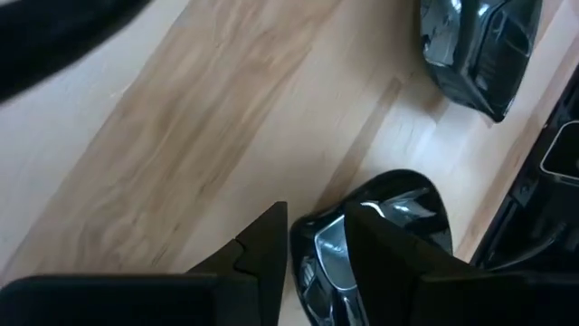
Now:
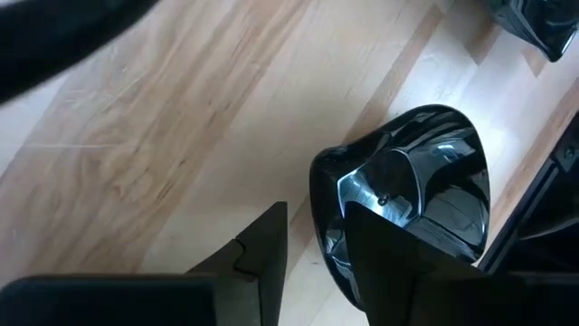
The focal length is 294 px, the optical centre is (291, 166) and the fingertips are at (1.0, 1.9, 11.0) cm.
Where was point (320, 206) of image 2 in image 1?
[300, 260]
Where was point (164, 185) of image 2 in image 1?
[158, 250]
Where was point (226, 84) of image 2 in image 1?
[215, 158]
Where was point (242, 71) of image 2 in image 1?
[229, 145]
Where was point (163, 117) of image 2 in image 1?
[158, 191]
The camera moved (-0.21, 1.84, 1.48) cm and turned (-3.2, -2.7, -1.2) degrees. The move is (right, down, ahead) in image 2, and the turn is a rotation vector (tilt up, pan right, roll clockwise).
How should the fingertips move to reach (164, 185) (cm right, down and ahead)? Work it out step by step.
Same point in image 1: (158, 250)
Lens distortion: small
Without the rotation = (158, 250) rotated by (3.2, 2.7, 1.2) degrees = (175, 228)
Shift in y = 228 − 185 = 43 px
Pixels from centre = 228 − 166 = 62 px
Depth = (focal length × move down − pixels from centre × move ahead) / shift = (294 × 1.84 − 62 × 1.48) / 43 = (540.96 − 91.76) / 43 = 449.2 / 43 = 10.4 cm
Right of the camera = (x − centre x) × depth / focal length = (164 − 291) × 10.4 / 294 = -4.5 cm
Down from the camera = (y − centre y) × depth / focal length = (185 − 166) × 10.4 / 294 = 0.7 cm
Offset = (right, down, depth) − fingertips = (-4.5, 0.7, 10.4) − (1.0, 1.9, 11.0) = (-5.5, -1.2, -0.6) cm
Between the fingers? no
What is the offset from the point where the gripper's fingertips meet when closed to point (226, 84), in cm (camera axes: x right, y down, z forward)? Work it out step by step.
Same point in image 1: (215, 158)
Lens distortion: small
Without the rotation = (215, 158) rotated by (3.2, 2.7, 1.2) degrees = (230, 140)
Shift in y = 140 − 84 = 56 px
Pixels from centre = 140 − 166 = -26 px
Depth = (focal length × move down − pixels from centre × move ahead) / shift = (294 × 1.84 − (-26) × 1.48) / 56 = (540.96 − (-38.48)) / 56 = 579.44 / 56 = 10.3 cm
Right of the camera = (x − centre x) × depth / focal length = (226 − 291) × 10.3 / 294 = -2.3 cm
Down from the camera = (y − centre y) × depth / focal length = (84 − 166) × 10.3 / 294 = -2.9 cm
Offset = (right, down, depth) − fingertips = (-2.3, -2.9, 10.3) − (1.0, 1.9, 11.0) = (-3.3, -4.8, -0.7) cm
Between the fingers? no
